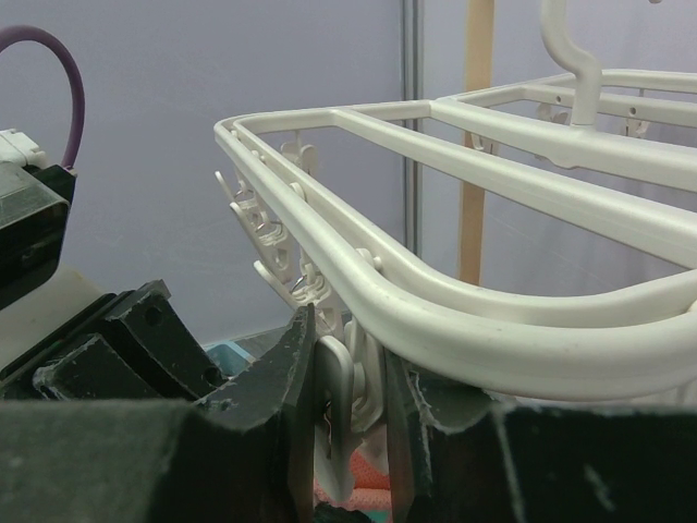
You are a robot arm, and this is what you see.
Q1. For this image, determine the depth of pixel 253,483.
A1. 5 cm

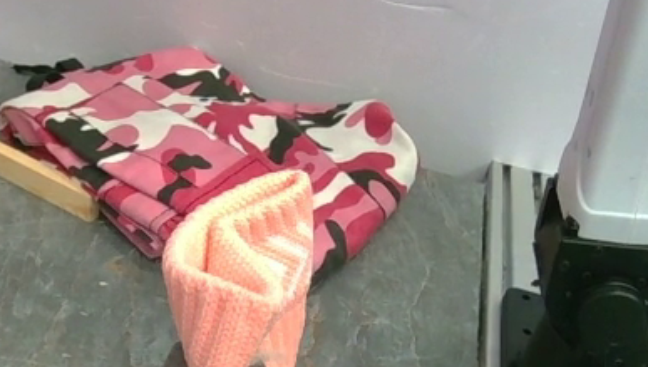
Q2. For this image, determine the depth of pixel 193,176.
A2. 55 cm

